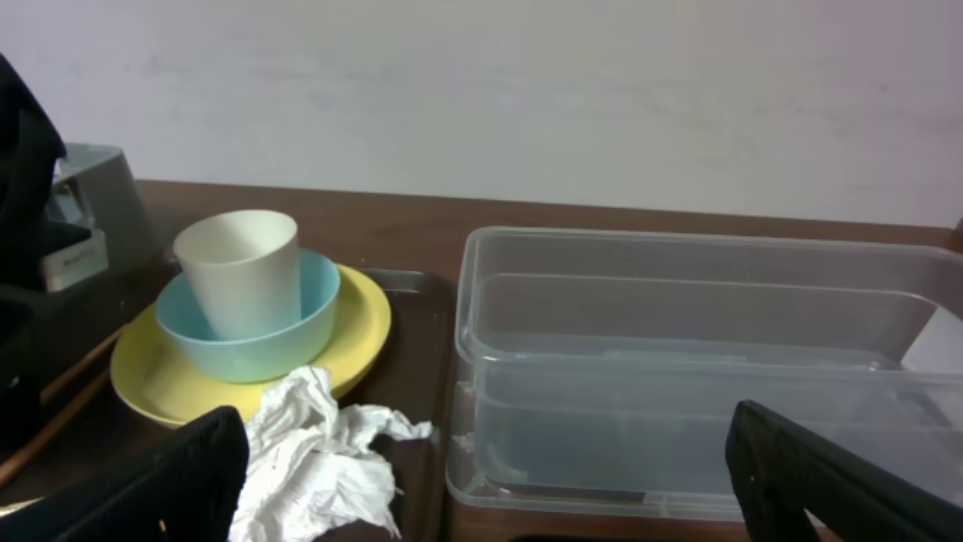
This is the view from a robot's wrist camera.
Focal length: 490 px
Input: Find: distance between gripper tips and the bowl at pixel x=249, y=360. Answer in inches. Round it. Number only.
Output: 10
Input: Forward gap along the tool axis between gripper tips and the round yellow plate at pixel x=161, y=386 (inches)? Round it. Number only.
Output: 7
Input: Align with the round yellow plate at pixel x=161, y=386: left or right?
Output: left
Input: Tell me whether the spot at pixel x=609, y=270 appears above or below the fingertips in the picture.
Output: above
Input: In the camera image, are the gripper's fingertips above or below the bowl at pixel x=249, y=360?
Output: below
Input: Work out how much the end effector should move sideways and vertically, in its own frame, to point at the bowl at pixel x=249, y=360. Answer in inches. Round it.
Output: left: 6, down: 4
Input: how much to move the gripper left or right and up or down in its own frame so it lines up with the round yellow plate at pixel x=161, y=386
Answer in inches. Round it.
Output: left: 8, down: 5
